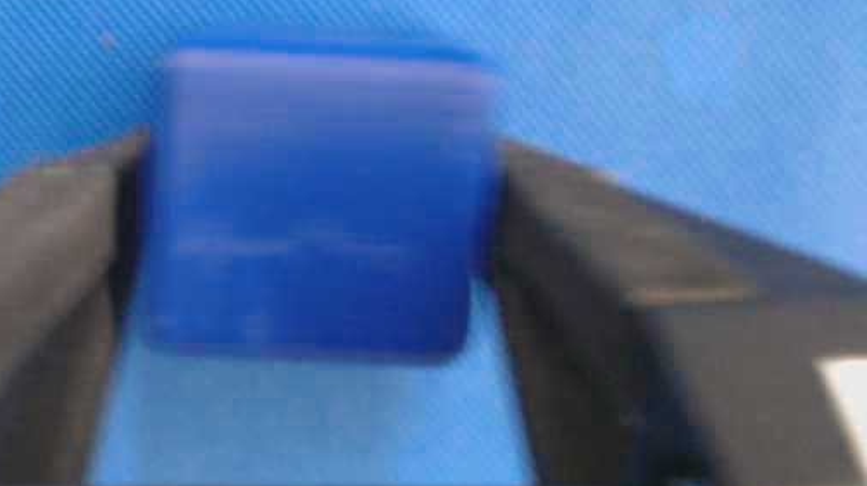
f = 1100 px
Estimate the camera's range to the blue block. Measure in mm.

The blue block has a depth from the camera of 135 millimetres.

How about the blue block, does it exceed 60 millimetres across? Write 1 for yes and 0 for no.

0

